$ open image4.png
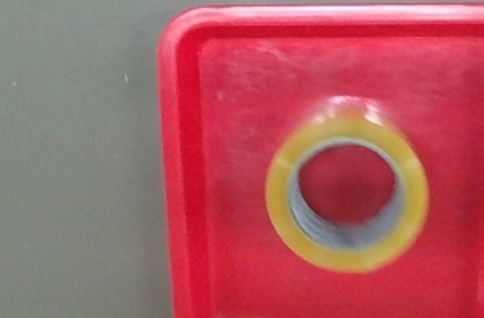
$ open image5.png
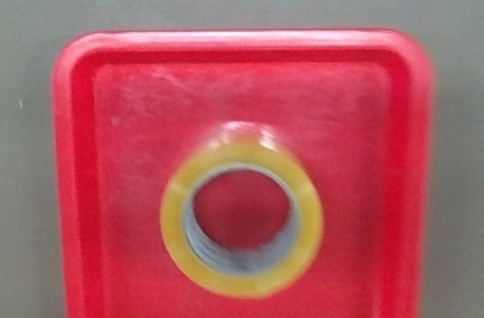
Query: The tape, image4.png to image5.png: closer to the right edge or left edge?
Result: left edge
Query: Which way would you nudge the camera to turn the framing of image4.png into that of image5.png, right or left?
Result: right
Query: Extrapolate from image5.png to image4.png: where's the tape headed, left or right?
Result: right
